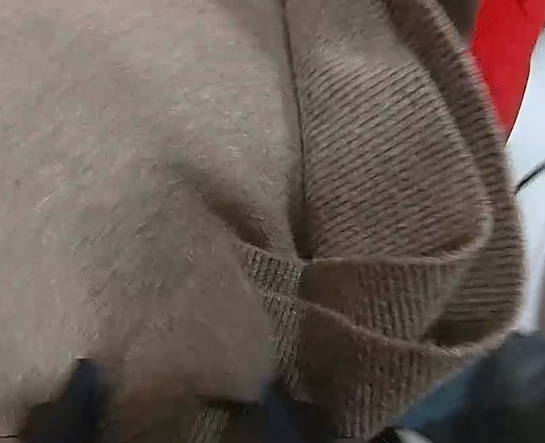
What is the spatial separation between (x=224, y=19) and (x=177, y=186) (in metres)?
0.076

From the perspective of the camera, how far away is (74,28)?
0.436 ft

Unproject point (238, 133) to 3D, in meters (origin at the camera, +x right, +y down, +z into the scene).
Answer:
(-0.011, -0.031, 0.144)

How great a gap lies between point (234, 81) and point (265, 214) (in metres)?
0.052

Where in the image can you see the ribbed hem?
(387, 153)

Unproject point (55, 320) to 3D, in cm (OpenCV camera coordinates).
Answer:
(-6.7, 3.1, 11.3)

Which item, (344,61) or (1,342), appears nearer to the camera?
(1,342)

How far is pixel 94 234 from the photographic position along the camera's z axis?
4.83 inches

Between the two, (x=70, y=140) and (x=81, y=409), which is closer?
(x=81, y=409)

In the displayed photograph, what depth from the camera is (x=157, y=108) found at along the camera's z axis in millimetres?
136

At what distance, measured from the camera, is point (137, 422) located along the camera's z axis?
11.2cm

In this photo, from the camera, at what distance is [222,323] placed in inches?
4.94

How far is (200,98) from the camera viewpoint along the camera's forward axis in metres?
0.142

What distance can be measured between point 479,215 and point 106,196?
11.2cm

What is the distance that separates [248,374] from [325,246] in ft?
0.150

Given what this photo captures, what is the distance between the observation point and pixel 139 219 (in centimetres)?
12.8

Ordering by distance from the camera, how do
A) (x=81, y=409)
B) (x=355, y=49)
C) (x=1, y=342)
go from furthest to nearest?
(x=355, y=49) > (x=1, y=342) > (x=81, y=409)

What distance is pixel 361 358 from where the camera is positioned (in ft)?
0.331
